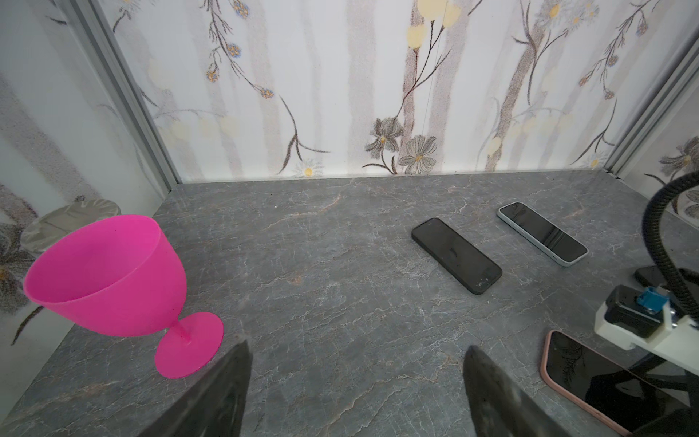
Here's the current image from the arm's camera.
Quick one: is the bright pink goblet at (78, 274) leftward of the tool tip? Yes or no?
Answer:
Yes
tcp to the black phone at (464, 261) along the approach axis, how far
Answer:
269 millimetres
Test item: indicate whether the black phone at (464, 261) is located left or right of the gripper.
Answer:
Right
